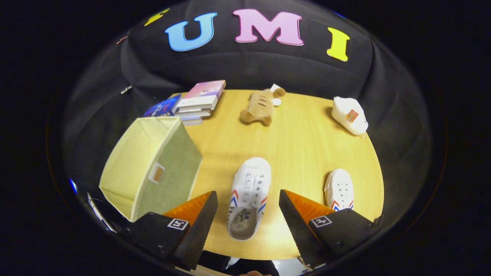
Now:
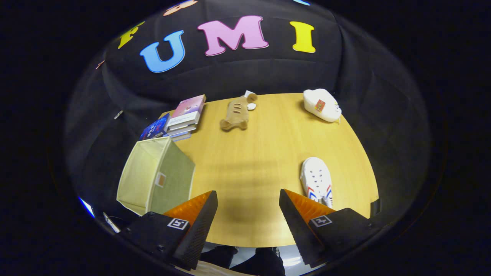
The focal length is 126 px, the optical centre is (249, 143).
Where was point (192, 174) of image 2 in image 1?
[197, 169]
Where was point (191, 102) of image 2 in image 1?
[209, 86]
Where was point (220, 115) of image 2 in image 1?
[239, 106]
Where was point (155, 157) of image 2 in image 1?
[155, 141]
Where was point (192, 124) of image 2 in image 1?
[207, 109]
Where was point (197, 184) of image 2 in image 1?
[202, 181]
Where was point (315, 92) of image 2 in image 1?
[346, 101]
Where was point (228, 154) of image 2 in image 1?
[245, 150]
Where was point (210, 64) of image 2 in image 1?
[238, 51]
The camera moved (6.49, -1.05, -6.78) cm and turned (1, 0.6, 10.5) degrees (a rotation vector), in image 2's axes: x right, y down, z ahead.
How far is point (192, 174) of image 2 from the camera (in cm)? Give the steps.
In image 1: (197, 169)
Lens distortion: too large to triangulate
Depth by eye: about 40.4 cm
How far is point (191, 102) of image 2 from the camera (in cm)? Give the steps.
In image 1: (209, 86)
Lens distortion: too large to triangulate
Depth by eye: about 58.8 cm
